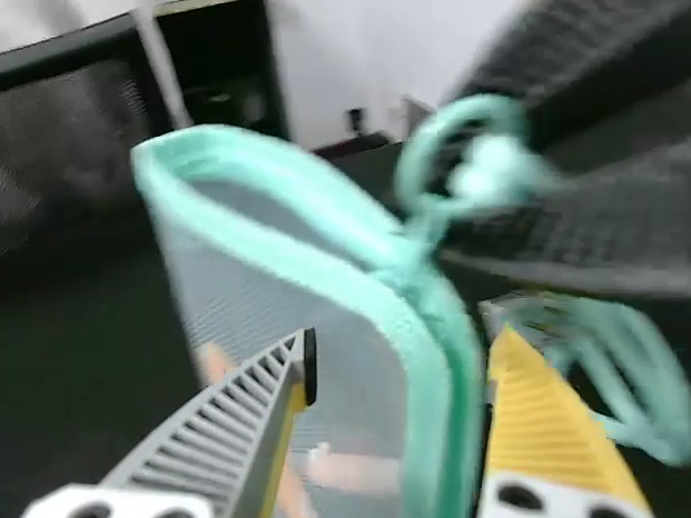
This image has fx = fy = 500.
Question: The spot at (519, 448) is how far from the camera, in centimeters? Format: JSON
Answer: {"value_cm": 8.2}

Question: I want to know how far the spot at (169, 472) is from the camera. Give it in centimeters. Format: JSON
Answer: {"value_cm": 8.4}

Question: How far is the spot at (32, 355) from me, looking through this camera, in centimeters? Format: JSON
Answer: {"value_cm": 36.8}

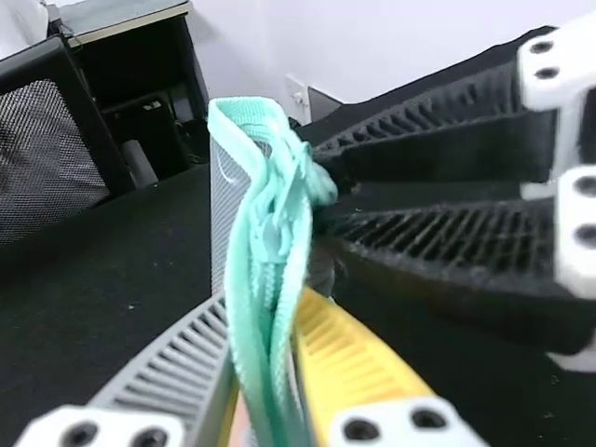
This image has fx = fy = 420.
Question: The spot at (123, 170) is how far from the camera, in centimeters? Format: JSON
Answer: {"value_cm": 66.3}

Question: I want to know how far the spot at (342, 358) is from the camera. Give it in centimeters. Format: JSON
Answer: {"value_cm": 9.0}

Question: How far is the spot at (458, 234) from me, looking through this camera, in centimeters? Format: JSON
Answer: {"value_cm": 8.8}

